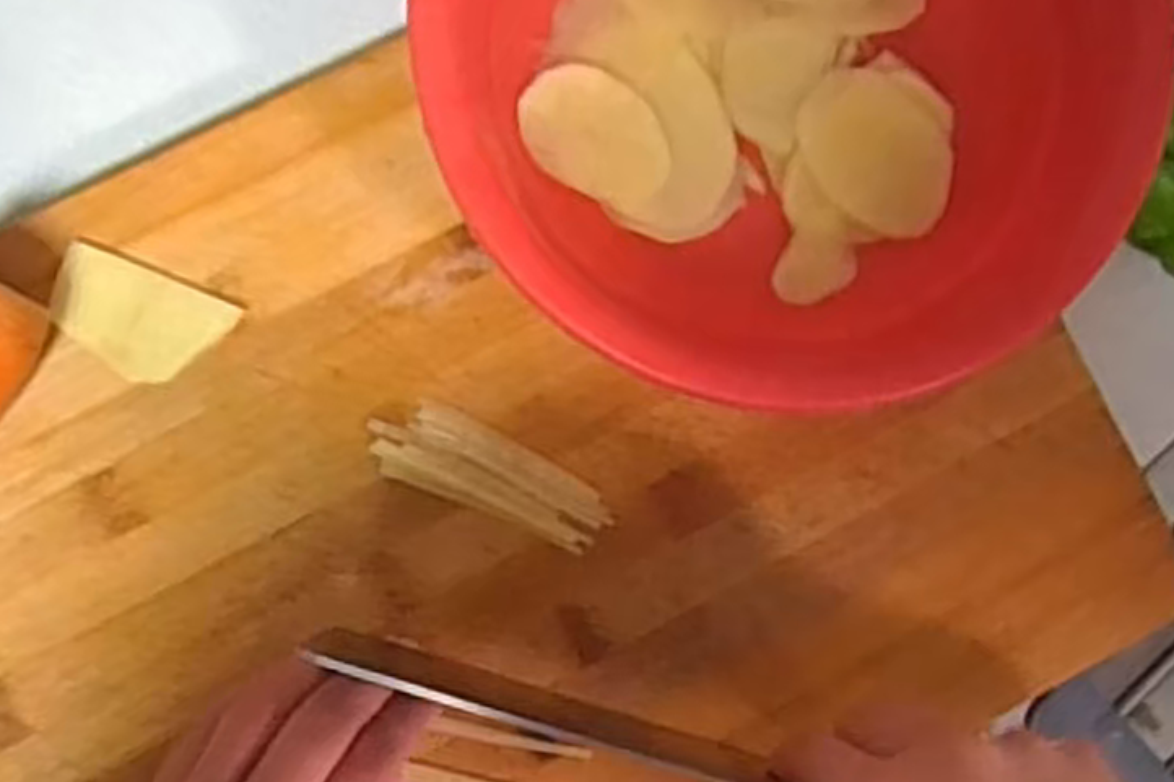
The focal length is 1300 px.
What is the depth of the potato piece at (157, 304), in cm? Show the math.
Endpoints: (64, 253), (233, 330)
Actual size ≈ 6.2 cm
Apparent size = √((233 - 64)² + (330 - 253)²) = 186 px
Distance from the camera = focal length × actual size / apparent size = 1300 × 6.2 / 186 = 43.3 cm
